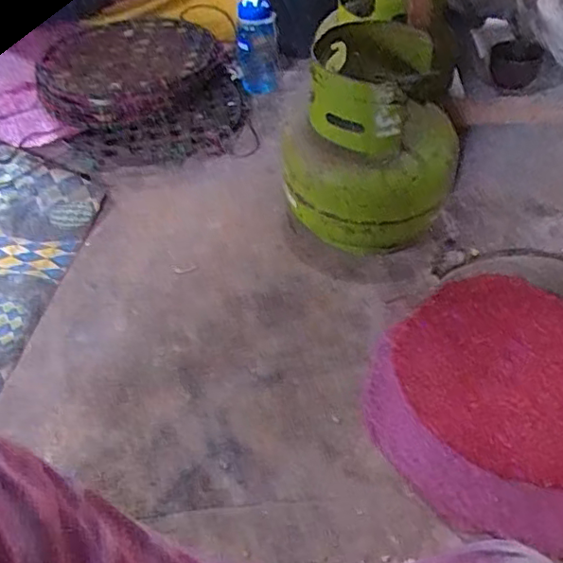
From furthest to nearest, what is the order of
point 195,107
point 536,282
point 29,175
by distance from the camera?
1. point 195,107
2. point 29,175
3. point 536,282

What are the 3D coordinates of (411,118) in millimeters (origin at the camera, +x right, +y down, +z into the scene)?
(166, -209, 786)

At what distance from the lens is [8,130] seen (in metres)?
1.13

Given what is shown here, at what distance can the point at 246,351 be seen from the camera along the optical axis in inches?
32.64

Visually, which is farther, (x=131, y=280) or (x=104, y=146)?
(x=104, y=146)

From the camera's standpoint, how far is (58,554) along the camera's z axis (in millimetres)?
219

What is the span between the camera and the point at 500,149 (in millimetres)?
1112

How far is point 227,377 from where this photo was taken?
795mm

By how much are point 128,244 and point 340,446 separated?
1.457ft

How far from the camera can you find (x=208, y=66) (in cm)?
111.8

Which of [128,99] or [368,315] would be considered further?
[128,99]

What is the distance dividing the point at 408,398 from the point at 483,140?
0.55 metres

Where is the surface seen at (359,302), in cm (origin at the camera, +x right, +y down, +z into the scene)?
(11.2, 3.0, 88.4)

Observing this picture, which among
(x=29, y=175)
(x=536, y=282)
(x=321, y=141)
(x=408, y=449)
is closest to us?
(x=408, y=449)

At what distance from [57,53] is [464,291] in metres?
0.81

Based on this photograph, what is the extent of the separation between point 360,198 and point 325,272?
152 millimetres

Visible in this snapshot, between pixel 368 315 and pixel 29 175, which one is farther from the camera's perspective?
pixel 29 175

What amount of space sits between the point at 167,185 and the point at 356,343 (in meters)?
0.42

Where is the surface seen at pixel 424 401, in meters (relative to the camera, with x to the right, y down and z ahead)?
(0.181, 0.152, 0.773)

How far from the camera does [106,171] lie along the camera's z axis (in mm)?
1032

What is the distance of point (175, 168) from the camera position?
104.6 cm

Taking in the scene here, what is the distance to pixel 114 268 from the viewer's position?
0.90 meters

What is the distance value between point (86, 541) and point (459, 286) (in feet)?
2.46
